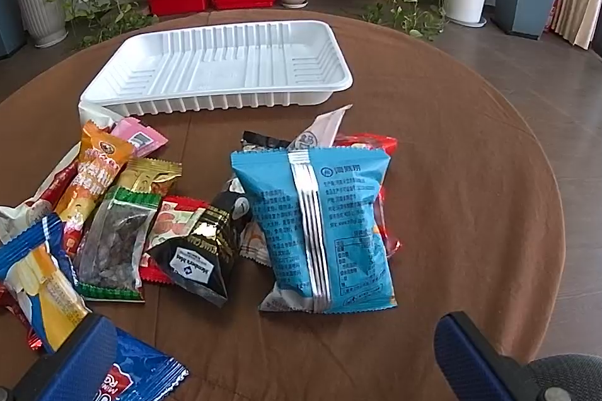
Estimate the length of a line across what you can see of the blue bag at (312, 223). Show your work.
True size ≈ 8.0 cm
Endpoints: (309, 149), (317, 311)
Apparent size = √((317 - 309)² + (311 - 149)²) = 162 px
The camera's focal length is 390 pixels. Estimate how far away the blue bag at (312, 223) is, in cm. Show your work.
Distance = focal length · true size / apparent size = 390 · 8.0 / 162 = 19.3 cm
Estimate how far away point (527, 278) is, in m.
0.208
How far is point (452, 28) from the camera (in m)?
1.729
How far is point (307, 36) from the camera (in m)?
0.451
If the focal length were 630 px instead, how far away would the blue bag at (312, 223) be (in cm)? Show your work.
Distance = focal length · true size / apparent size = 630 · 8.0 / 162 = 31.1 cm
